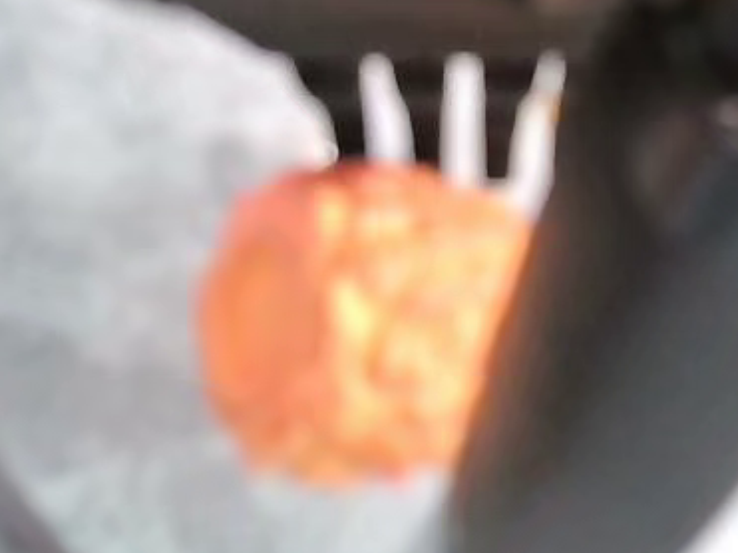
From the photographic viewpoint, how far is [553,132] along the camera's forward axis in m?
0.064

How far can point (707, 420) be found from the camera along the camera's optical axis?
5.7 centimetres

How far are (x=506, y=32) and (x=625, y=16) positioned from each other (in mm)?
17

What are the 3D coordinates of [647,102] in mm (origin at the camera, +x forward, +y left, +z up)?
(49, -25, 15)

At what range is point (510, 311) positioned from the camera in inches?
2.70

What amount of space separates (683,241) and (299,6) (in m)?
0.048

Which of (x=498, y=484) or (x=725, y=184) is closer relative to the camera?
(x=725, y=184)

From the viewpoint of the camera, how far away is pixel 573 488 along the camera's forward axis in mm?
66

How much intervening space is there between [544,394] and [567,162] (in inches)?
0.98

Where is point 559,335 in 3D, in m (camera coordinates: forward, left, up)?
(0.060, -0.020, -0.006)

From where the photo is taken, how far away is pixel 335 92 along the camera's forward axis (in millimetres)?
134

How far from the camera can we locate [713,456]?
59 millimetres

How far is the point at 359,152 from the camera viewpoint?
0.160 m

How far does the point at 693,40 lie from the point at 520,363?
3.7 centimetres

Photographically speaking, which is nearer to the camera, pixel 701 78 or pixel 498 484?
pixel 701 78

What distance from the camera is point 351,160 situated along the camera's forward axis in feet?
0.527

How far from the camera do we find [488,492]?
7.3cm

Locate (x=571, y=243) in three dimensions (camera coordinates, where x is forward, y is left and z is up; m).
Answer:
(0.057, -0.020, 0.003)

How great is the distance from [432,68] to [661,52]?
0.255 feet

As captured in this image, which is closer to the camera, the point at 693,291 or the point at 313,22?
the point at 693,291
